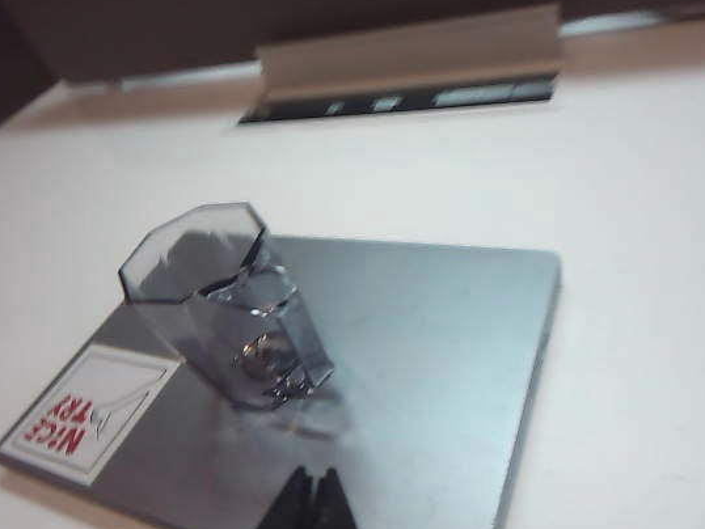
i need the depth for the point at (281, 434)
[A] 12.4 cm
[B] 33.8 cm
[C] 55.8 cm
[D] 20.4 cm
[B]
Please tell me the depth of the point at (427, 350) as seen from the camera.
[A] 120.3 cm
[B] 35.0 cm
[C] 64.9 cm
[B]
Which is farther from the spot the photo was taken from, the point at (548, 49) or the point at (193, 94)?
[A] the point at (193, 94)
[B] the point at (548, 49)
[A]
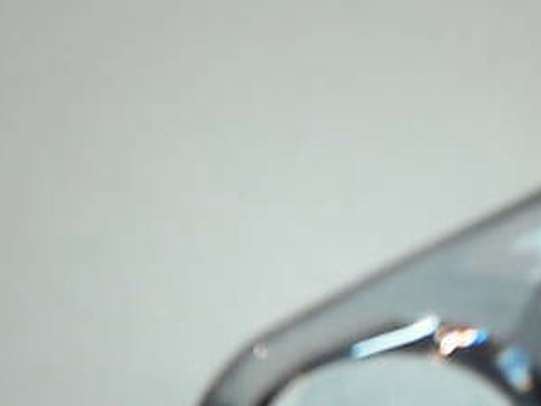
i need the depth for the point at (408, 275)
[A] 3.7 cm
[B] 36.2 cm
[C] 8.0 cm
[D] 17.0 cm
[D]
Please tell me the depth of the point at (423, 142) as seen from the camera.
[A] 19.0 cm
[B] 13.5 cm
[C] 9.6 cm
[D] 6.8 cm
[A]
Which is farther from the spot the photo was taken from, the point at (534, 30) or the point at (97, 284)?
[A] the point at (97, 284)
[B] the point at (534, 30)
[B]
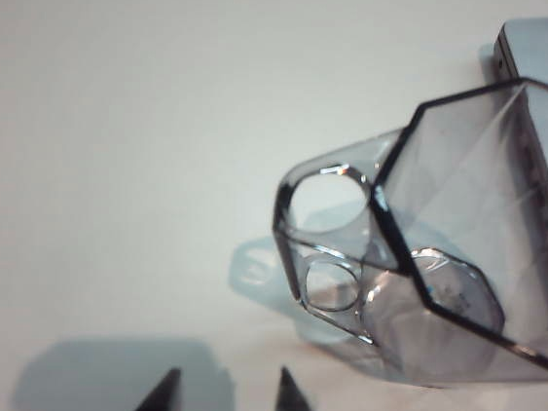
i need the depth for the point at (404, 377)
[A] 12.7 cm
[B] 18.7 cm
[B]
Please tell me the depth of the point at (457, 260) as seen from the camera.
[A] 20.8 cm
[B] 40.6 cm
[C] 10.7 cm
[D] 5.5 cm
[A]
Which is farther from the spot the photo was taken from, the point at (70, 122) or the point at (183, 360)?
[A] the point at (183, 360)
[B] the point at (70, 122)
[B]
